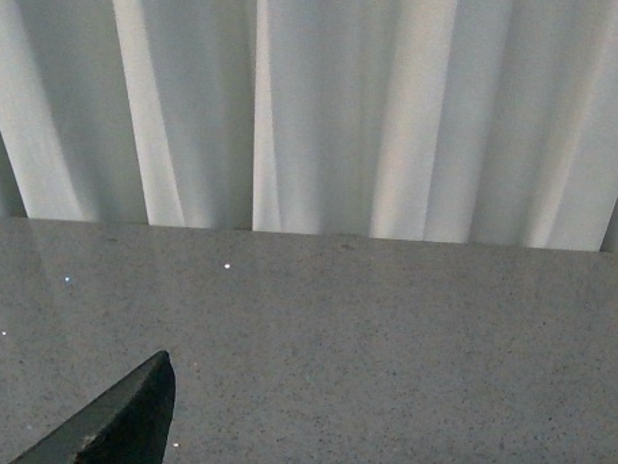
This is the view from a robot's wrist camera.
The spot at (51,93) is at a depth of 61.7 centimetres.
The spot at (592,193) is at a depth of 61.3 centimetres.
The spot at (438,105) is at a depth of 57.7 centimetres.
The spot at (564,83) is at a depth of 57.2 centimetres.
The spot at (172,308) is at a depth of 55.9 centimetres.
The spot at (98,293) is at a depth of 58.0 centimetres.
